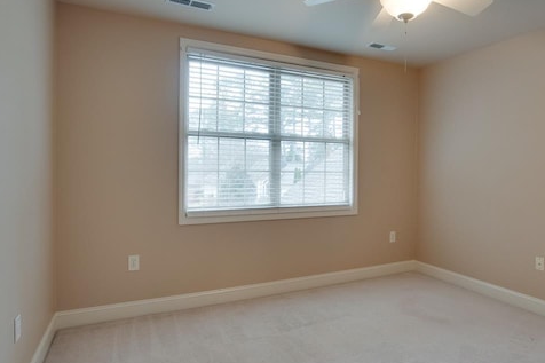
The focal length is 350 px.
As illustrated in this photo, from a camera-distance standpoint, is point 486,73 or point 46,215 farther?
point 486,73

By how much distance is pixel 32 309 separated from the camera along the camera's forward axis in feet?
6.82

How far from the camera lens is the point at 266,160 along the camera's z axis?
11.0 feet

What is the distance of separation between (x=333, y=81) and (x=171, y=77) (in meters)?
1.68

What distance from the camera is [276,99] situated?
11.1ft

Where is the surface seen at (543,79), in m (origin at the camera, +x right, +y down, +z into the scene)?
(2.33, -0.87, 2.86)

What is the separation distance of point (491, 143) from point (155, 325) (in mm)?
3423

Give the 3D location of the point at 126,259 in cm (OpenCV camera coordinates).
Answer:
(-117, 63, 288)

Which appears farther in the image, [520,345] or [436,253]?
[436,253]

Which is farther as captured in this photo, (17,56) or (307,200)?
(307,200)

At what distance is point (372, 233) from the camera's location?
3910mm

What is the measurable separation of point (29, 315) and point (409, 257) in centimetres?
369

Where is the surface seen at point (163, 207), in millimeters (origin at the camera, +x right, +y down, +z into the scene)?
(-916, 221, 2988)

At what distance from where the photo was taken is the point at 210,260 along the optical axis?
315 centimetres

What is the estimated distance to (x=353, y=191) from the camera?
12.4 ft

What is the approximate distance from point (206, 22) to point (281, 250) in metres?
2.18

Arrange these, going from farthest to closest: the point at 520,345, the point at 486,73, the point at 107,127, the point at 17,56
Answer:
1. the point at 486,73
2. the point at 107,127
3. the point at 520,345
4. the point at 17,56

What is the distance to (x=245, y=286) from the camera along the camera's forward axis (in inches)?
129

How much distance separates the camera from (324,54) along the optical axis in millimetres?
3605

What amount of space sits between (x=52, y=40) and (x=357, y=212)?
3125 millimetres

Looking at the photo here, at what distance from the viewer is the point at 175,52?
2993 mm

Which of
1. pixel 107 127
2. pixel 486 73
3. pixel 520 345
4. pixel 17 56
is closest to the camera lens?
pixel 17 56

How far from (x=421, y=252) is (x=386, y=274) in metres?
0.54
